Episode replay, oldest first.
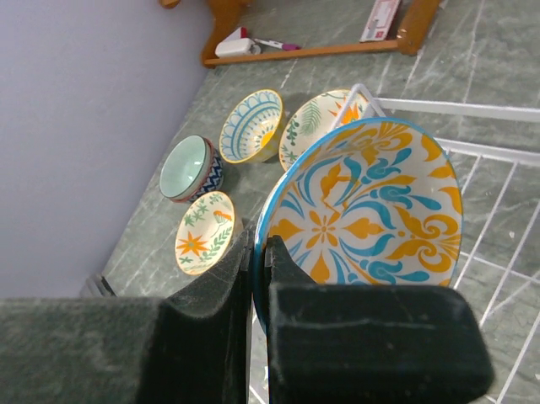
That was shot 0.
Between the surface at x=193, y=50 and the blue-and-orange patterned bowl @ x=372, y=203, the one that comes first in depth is the blue-and-orange patterned bowl @ x=372, y=203.
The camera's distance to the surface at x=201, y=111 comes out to 713 millimeters.
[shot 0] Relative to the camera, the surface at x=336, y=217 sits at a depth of 188 millimeters.
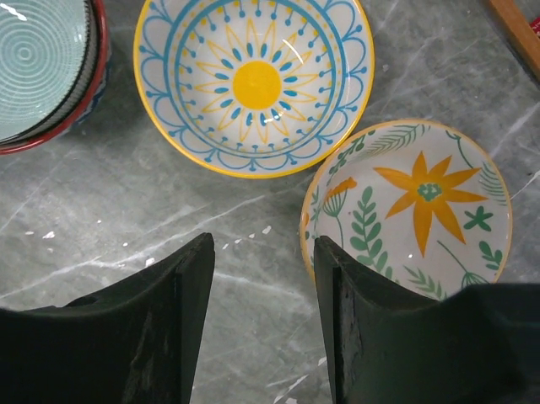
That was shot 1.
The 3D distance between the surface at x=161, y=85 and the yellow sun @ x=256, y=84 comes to 63 millimeters.
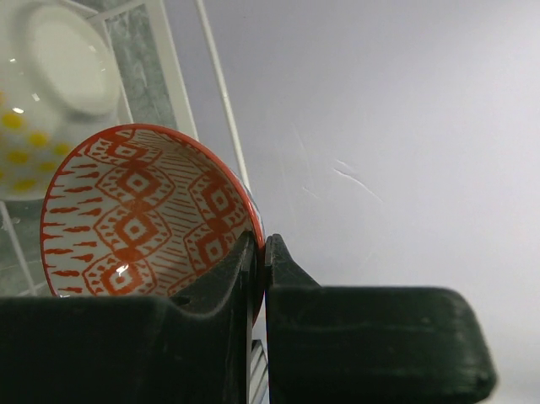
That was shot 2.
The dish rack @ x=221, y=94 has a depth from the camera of 473 millimeters.
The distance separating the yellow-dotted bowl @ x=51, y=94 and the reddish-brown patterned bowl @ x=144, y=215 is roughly 72 millimeters.
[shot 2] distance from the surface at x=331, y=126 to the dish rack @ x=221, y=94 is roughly 164 millimeters
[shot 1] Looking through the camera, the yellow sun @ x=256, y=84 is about 214 millimeters away.
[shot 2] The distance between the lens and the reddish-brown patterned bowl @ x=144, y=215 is 181 millimeters.
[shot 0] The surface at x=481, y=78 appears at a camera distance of 349 millimeters.
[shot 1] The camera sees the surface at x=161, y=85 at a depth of 176 millimeters.
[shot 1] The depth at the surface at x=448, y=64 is 233 millimeters.
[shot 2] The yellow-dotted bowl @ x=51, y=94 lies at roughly 151 millimeters from the camera.
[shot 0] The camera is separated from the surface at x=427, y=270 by 186 millimeters.
